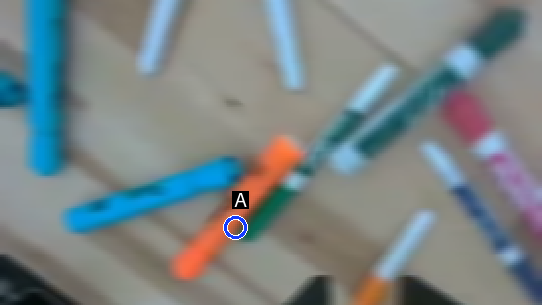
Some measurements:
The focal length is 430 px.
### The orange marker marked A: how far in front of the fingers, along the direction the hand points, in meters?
0.151 m.

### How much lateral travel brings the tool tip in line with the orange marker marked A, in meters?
0.065 m left.

